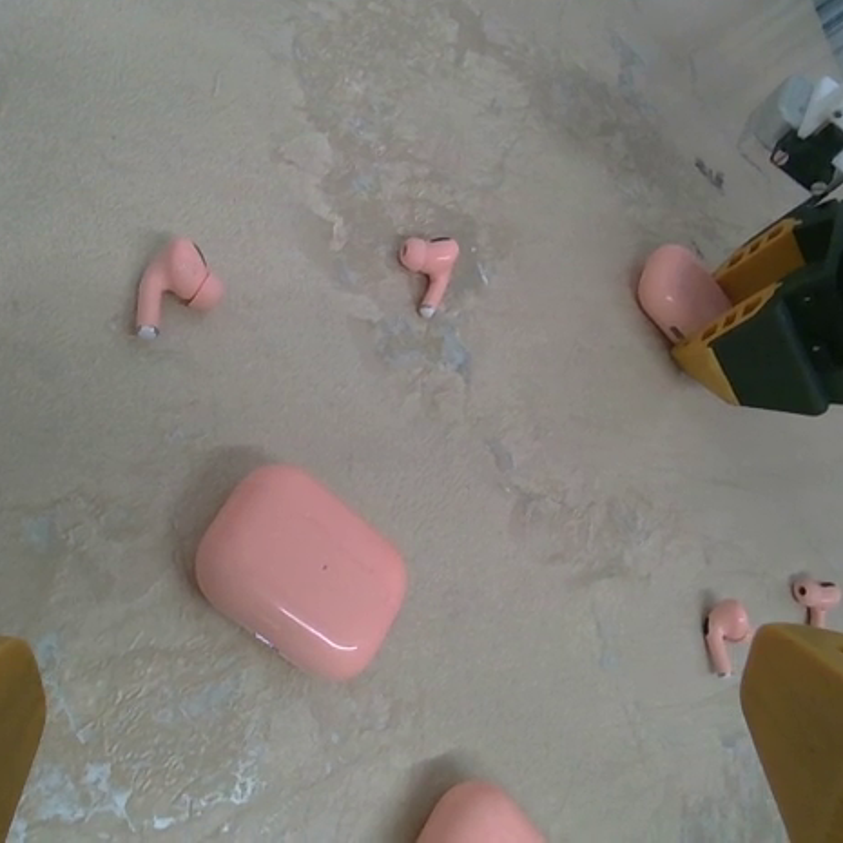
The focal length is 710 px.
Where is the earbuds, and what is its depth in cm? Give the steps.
Pixel: (178, 287)
Edge pixels: (136, 313), (207, 262)
Size in pixels = √((207 − 136)² + (313 − 262)²) = 87 px
True size ≈ 2.5 cm
Depth = focal length × true size ÷ size in pixels = 710 × 2.5 ÷ 87 = 20.4 cm
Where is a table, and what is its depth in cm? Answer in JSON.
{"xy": [26, 120], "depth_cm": 20.5}
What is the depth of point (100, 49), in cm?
22.6
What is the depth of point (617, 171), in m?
0.383
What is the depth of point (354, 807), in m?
0.199
